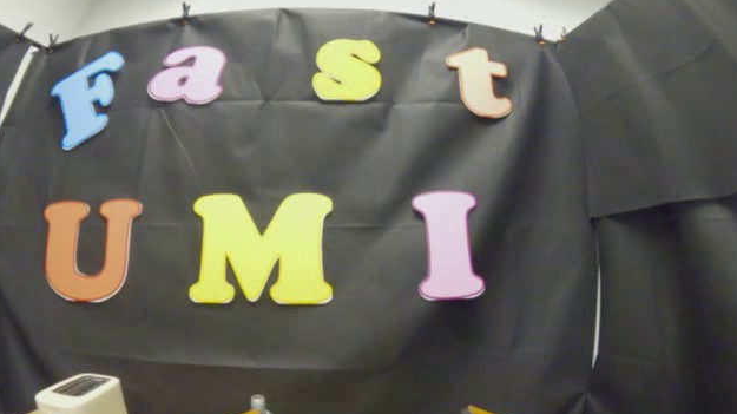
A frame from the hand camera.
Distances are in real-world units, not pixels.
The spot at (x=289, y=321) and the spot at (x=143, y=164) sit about 634 millimetres from each other.
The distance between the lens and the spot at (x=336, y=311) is 876 millimetres.
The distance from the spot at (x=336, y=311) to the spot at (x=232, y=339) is 271 millimetres.
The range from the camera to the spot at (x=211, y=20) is 1104 millimetres.
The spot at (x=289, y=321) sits 861 millimetres from the camera.
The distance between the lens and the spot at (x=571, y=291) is 897 millimetres.
